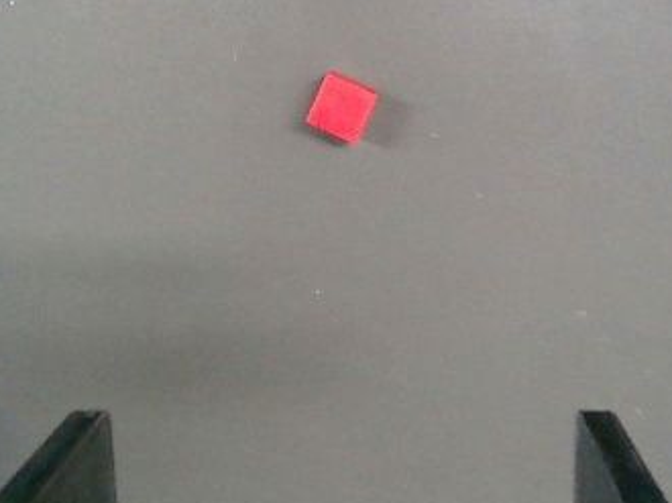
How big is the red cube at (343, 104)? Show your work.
Physical size ≈ 3.8 cm
Endpoints: (330, 133), (354, 81)
Size in the image = √((354 - 330)² + (133 - 81)²) = 57 px
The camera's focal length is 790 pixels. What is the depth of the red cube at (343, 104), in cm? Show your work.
Depth = focal length · physical size / size in the image = 790 · 3.8 / 57 = 52.7 cm
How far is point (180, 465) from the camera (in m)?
0.578
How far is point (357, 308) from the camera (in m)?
0.566
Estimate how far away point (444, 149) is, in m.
0.555
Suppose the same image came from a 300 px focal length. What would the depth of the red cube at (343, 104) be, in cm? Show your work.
Depth = focal length · physical size / size in the image = 300 · 3.8 / 57 = 20.0 cm
